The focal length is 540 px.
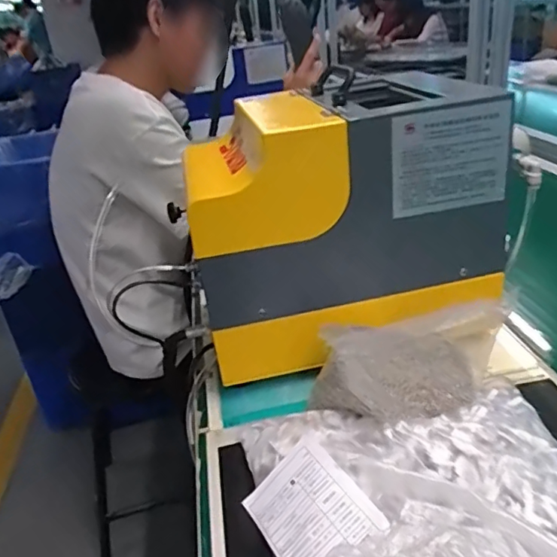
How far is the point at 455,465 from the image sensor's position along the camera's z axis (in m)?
0.45

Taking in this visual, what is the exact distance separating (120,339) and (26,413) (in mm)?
792

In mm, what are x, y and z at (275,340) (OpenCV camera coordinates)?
(-3, 67, 583)

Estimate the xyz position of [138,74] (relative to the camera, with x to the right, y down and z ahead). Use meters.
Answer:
(-0.251, -0.364, 0.975)

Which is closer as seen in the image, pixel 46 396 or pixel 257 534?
pixel 257 534

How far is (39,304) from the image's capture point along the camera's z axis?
4.723 feet

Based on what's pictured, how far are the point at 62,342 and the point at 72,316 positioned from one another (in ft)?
0.33

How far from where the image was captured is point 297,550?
394mm

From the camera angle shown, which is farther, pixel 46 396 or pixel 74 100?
pixel 46 396

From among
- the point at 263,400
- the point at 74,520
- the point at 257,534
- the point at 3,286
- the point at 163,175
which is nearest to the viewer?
the point at 257,534

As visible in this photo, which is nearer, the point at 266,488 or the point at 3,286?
the point at 266,488

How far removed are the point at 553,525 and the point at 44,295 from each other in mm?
1320

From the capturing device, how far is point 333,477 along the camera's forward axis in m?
0.42

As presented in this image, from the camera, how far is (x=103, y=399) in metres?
1.53

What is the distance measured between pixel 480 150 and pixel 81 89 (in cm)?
71.1

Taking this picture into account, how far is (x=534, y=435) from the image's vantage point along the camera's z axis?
0.46 m

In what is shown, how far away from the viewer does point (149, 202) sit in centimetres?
92.4

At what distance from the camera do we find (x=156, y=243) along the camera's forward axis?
1.00 metres

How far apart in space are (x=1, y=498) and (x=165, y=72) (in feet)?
4.12

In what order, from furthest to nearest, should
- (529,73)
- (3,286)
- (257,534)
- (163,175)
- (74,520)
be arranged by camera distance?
(529,73)
(74,520)
(3,286)
(163,175)
(257,534)

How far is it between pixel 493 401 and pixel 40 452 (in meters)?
1.42

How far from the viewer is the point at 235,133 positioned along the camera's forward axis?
66.2 cm

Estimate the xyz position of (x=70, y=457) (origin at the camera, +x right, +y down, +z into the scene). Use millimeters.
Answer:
(-597, 513, 1561)
